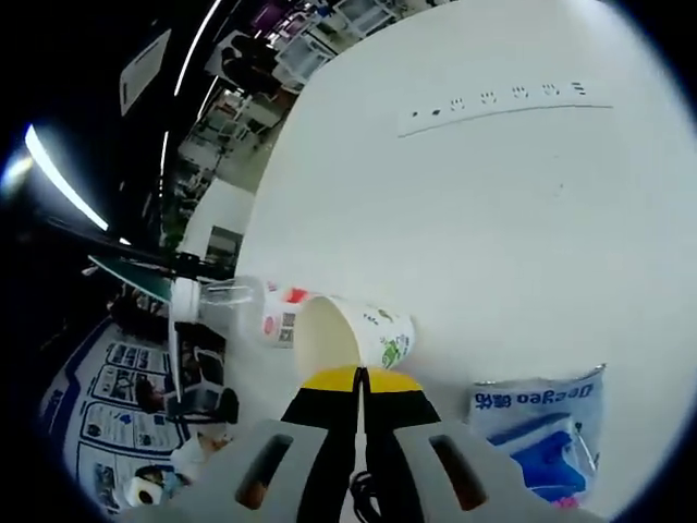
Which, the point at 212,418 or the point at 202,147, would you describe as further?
the point at 202,147

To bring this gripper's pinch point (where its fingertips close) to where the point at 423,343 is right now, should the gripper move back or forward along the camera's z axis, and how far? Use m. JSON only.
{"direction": "forward", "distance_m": 0.059}

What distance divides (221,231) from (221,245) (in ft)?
0.508

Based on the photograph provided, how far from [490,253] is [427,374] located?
11.5 cm

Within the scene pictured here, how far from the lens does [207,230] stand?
63.23 inches

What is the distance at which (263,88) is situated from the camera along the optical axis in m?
2.201

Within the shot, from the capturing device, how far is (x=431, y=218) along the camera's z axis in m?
0.211

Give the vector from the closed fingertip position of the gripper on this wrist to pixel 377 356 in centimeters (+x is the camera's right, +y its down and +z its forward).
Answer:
(-0.1, 0.0, 0.5)

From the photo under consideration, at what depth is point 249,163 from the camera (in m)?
3.663

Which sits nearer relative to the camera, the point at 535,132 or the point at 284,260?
the point at 535,132

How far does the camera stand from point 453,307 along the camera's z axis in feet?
0.584

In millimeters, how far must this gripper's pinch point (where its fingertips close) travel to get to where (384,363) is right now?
16

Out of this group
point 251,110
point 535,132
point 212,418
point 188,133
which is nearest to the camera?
point 535,132

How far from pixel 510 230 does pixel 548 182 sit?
6.1 cm

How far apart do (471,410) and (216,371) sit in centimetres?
183.4

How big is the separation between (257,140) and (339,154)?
4582 mm

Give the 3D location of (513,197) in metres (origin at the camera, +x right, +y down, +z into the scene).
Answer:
(0.132, -0.059, 0.160)

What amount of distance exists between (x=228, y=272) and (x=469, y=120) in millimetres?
680

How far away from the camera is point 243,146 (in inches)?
152.31

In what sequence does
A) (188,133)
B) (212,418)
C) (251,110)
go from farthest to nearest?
1. (188,133)
2. (251,110)
3. (212,418)

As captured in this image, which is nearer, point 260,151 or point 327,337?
point 327,337

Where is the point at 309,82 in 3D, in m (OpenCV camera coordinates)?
(-0.185, -0.679, 0.633)

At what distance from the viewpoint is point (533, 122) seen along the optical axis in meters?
0.148

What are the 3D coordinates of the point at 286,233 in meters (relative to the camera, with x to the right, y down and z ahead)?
(-0.129, -0.057, 0.389)

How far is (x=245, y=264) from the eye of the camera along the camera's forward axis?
0.494m

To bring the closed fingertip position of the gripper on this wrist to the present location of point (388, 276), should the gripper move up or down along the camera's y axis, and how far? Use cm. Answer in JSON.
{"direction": "up", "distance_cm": 4.5}

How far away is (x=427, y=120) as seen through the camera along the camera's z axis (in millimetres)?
241
